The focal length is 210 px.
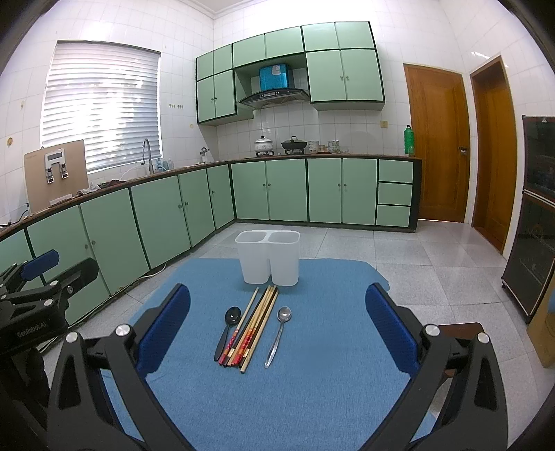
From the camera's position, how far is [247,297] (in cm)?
48.8

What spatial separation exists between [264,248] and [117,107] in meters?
2.164

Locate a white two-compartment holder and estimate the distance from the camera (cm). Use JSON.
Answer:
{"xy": [267, 256], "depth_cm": 50.5}

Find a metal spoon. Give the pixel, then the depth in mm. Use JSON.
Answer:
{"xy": [279, 334], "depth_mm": 367}

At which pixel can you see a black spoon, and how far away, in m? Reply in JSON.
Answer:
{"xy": [227, 328], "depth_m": 0.380}

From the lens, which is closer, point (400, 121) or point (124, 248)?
point (124, 248)

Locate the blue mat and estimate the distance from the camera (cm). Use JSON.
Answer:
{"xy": [329, 347], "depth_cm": 33.0}

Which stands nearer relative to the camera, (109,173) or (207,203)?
(109,173)

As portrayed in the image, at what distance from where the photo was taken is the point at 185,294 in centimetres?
10.6

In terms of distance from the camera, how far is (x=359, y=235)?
2.002 metres

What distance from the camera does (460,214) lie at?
2049 millimetres

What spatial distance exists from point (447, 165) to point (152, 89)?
361.1 centimetres

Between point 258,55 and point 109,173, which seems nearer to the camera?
point 109,173

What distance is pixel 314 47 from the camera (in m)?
1.667

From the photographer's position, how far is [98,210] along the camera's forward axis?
1.023 metres

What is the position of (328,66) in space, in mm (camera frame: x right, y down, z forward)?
(529, -1678, 1716)

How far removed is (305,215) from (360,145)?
111.0 cm

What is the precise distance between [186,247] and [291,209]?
119.0cm

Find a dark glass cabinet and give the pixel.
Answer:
(537,249)

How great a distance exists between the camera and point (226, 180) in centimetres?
240.9

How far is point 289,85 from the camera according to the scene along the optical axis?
2170mm

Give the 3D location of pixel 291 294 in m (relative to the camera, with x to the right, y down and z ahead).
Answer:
(0.031, 0.161, 0.493)
